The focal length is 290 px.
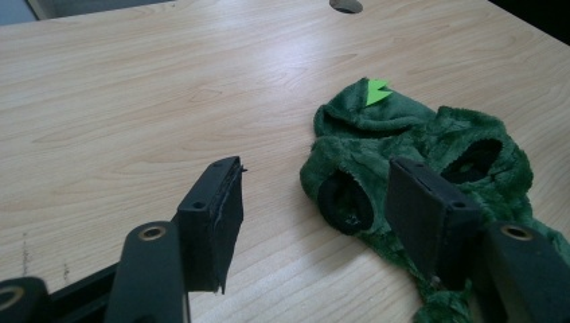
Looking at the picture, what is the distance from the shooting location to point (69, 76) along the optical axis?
0.910ft

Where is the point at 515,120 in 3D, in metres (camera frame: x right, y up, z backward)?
(0.244, 0.044, -0.306)

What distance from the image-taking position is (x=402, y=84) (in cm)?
32.4

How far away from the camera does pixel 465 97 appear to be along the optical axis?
0.32m

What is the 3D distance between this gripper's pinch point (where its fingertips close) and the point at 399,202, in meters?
0.04

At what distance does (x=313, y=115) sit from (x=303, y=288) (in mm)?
158

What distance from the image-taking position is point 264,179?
0.761 feet

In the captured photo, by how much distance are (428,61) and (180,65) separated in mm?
289

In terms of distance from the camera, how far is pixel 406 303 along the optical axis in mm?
188

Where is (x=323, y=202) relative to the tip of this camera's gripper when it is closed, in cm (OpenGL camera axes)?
(1.4, -1.8, -6.6)

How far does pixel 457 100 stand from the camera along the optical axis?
12.46 inches

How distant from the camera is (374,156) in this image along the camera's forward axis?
221 millimetres

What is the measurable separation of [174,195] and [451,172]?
0.21 m

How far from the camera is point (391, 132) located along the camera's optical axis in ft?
0.85

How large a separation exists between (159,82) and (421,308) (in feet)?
0.94

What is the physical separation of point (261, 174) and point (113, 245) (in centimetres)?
11.3

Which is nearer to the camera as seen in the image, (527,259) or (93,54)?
(527,259)

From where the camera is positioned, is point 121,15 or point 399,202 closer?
point 399,202

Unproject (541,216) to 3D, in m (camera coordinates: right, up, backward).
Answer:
(0.211, -0.045, -0.238)

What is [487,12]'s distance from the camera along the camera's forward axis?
0.45m

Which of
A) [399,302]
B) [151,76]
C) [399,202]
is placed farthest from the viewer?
[151,76]

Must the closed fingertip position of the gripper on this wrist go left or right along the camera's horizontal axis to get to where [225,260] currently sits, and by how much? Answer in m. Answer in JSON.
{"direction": "left", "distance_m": 0.026}

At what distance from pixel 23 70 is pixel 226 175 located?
1.021ft

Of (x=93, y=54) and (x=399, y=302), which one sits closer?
(x=399, y=302)

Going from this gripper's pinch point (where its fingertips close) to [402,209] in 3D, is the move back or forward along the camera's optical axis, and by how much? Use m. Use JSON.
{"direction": "back", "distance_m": 0.025}

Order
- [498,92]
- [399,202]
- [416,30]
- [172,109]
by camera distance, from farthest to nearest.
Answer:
[416,30]
[498,92]
[172,109]
[399,202]

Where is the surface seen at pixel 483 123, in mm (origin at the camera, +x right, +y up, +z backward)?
(166, 32, -243)
